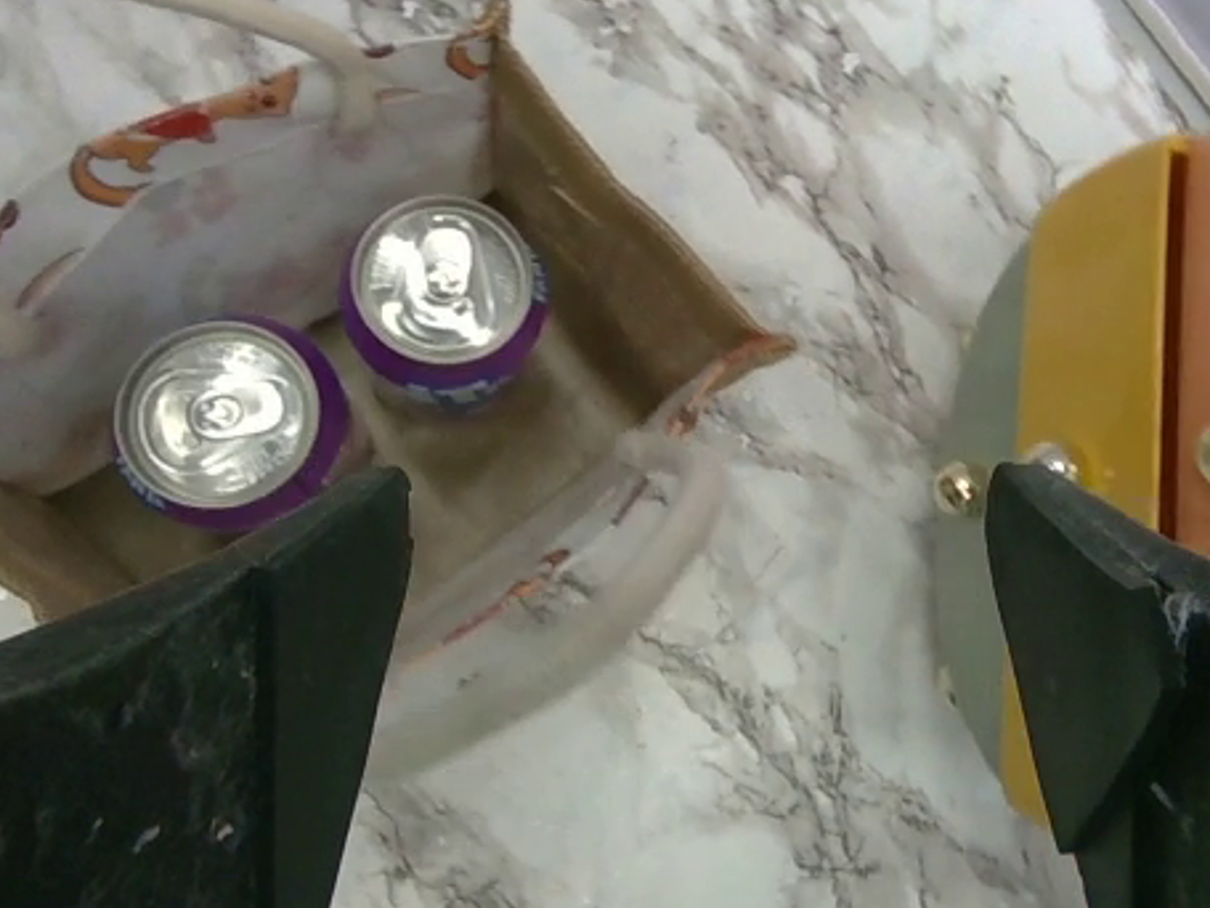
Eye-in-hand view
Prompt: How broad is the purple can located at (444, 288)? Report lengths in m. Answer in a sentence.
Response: Width-wise, the purple can located at (444, 288) comes in at 0.06 metres.

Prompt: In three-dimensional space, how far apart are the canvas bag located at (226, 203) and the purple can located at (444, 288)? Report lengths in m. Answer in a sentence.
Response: A string stretched from the canvas bag located at (226, 203) to the purple can located at (444, 288) would measure 0.07 metres.

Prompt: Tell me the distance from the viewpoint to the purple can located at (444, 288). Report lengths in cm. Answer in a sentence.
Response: Measured from the camera, the purple can located at (444, 288) is 32 centimetres away.

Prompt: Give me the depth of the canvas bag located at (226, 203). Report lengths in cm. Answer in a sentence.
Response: Seen from the camera, the canvas bag located at (226, 203) lies at a depth of 32 centimetres.

